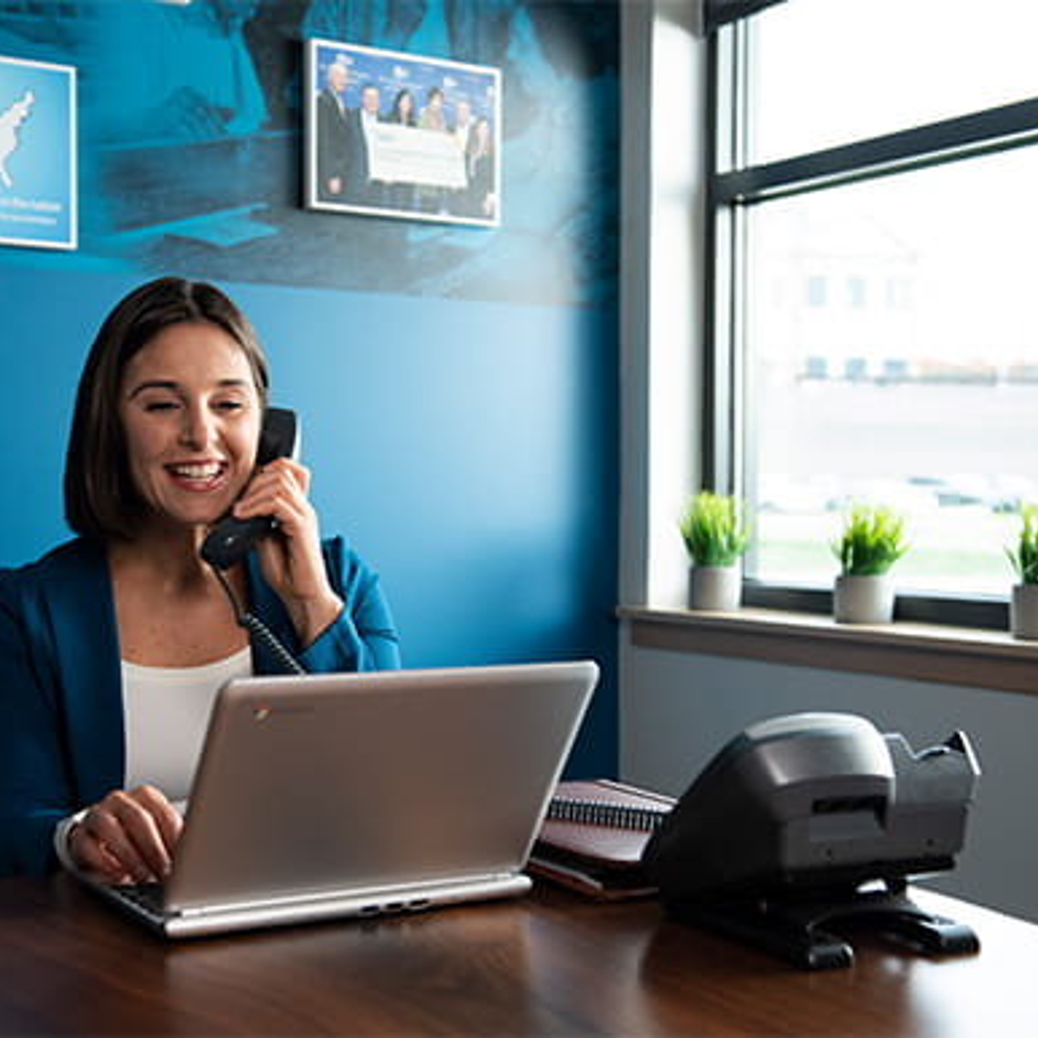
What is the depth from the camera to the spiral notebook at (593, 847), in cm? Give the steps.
Edges: (529, 861), (654, 890)
Physical span across the view ≈ 13.1 cm
Span in the image = √((654 − 529)² + (890 − 861)²) = 128 px
Focal length ≈ 1470 px
Distance from the camera = focal length × physical span / span in the image = 1470 × 13.1 / 128 = 150.4 cm
